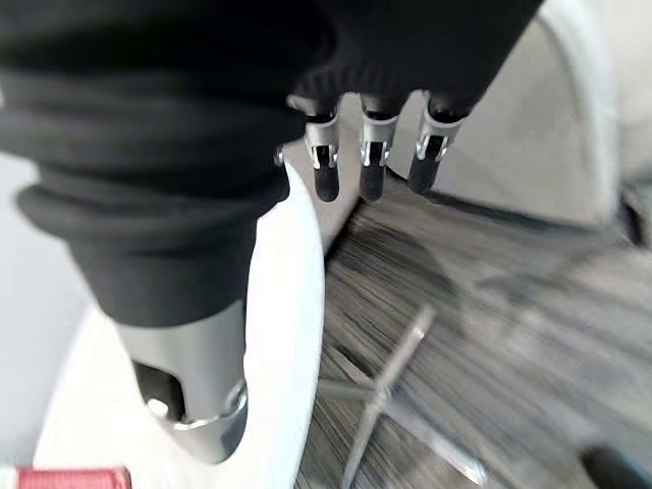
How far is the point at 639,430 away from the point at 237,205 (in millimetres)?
659

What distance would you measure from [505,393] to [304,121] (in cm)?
66.1

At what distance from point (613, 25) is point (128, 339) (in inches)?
17.87

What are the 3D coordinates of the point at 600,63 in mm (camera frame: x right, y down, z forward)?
(229, -157, 250)

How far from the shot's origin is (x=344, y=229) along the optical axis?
983 millimetres

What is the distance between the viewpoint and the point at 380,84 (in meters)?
0.07

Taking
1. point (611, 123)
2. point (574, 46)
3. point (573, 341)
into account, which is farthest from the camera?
point (573, 341)

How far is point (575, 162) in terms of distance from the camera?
1.156ft

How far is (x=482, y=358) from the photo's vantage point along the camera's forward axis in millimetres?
612

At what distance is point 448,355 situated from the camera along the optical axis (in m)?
0.65

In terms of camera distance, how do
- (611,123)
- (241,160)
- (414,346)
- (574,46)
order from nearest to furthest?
(241,160)
(574,46)
(611,123)
(414,346)

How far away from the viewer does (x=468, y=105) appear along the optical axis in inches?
3.67

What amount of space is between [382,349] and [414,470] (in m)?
0.24

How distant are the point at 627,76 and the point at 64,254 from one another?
2.808 ft

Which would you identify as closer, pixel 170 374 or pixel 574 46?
pixel 170 374

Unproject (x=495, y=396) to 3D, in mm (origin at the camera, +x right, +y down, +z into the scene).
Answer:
(328, 246, 575)

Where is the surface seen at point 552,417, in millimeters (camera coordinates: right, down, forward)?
(387, 254, 514)

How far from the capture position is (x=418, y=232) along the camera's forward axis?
0.81m

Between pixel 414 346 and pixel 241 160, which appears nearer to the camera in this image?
pixel 241 160

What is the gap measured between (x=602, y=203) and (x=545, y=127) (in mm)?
163

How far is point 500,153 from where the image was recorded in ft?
1.34

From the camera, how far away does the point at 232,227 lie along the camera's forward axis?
0.219 feet
